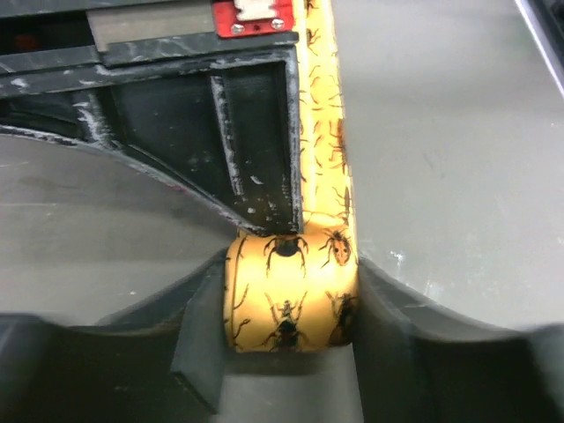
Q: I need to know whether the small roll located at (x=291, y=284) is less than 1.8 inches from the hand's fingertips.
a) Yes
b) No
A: a
